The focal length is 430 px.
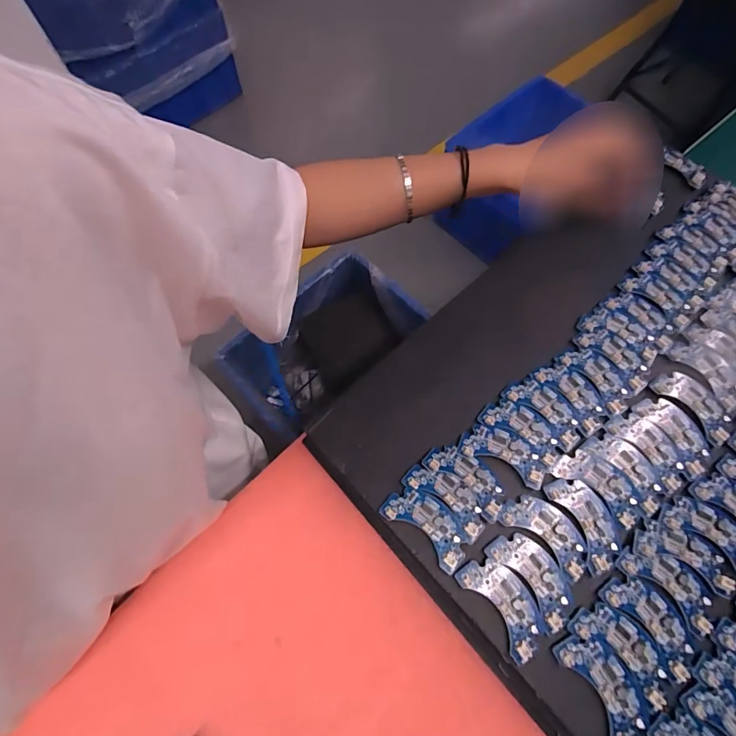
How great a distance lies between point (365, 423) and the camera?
1.137 ft

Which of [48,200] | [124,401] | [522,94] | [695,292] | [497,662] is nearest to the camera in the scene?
[48,200]

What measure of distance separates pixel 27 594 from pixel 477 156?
1.422 ft

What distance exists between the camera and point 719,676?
275mm

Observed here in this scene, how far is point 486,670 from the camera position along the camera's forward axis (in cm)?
32.6

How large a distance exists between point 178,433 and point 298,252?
0.179 meters

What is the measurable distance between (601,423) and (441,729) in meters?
0.258

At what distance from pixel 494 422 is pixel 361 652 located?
208 mm

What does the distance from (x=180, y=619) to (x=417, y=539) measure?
0.668 feet

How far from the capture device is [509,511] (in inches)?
12.41

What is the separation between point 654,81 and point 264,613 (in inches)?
76.90

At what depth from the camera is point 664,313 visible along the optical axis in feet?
1.242

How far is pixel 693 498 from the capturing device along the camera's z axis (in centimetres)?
31.9

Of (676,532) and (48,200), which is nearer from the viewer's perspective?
(48,200)

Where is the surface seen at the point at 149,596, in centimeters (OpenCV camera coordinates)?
(-17.7, 18.5, 35.1)

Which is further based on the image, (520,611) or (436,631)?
(436,631)

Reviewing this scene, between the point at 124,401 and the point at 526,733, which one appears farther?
the point at 526,733

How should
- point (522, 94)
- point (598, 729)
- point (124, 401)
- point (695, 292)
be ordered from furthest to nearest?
point (522, 94) > point (695, 292) > point (598, 729) > point (124, 401)

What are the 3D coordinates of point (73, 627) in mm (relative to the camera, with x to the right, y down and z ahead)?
(-168, 148, 248)

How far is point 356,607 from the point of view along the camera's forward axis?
0.352 m

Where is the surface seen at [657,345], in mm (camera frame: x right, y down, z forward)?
(244, -19, 366)

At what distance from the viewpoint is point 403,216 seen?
406 mm

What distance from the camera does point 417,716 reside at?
32.2 centimetres
